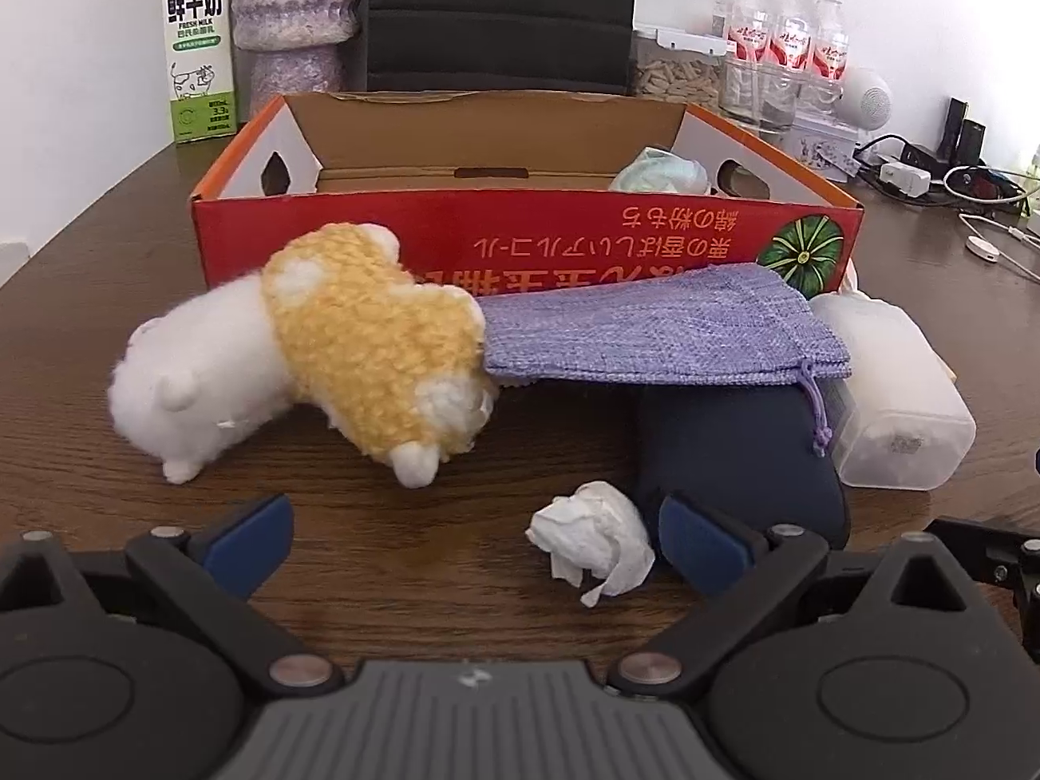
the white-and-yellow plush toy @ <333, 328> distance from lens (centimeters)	17.7
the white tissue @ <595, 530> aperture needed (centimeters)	3.0
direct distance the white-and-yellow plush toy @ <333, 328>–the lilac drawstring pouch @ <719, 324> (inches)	5.4
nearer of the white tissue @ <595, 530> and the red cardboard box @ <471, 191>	white tissue
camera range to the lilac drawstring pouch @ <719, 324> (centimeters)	20.8
